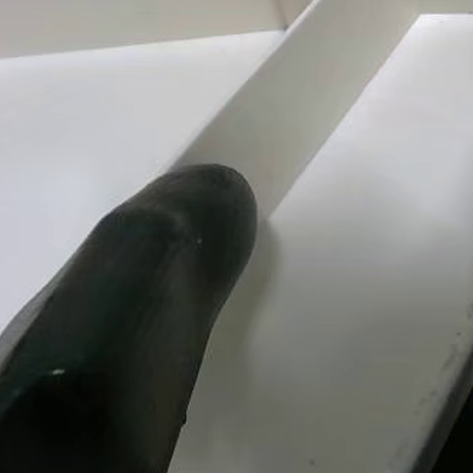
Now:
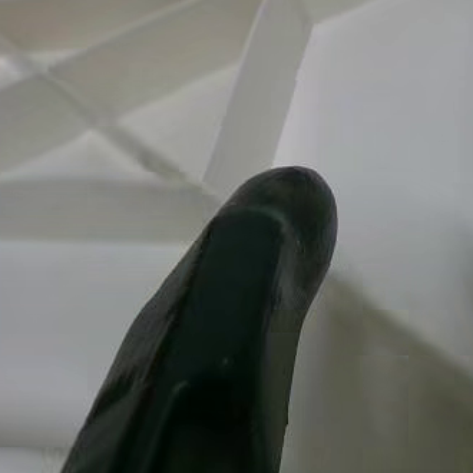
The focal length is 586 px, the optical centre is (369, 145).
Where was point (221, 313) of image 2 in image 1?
on the gripper
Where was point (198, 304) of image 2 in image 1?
on the gripper
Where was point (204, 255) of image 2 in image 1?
on the gripper
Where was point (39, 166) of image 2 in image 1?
out of view
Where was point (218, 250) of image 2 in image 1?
on the gripper
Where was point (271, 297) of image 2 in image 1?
on the gripper
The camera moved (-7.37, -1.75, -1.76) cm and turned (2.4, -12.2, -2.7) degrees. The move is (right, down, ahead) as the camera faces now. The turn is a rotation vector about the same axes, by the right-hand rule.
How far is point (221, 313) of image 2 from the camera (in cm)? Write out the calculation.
In image 1: it moves with the camera, so can't triangulate
Depth by eye ≈ 6.1 cm
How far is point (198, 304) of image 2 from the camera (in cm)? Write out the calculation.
In image 1: it moves with the camera, so can't triangulate
Depth by eye ≈ 6.2 cm
